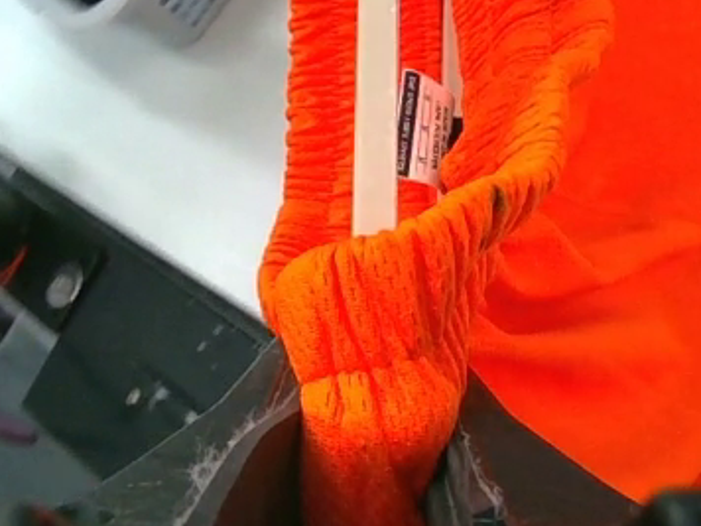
Which would the camera see as farther away: the spot at x=514, y=473 or the spot at x=0, y=335?

The spot at x=0, y=335.

Is the spot at x=361, y=162 more distant from the camera than 10 inches? Return a boolean.

False

How far does the spot at x=327, y=373 lie from the point of view of this shot, in inches? No need to be exact.

Approx. 4 inches.

Say which is more distant from the camera: the spot at x=442, y=394 or the spot at x=286, y=4.

The spot at x=286, y=4.

depth from camera for the spot at x=310, y=402
[inches] No need to be exact.

Approx. 4 inches.

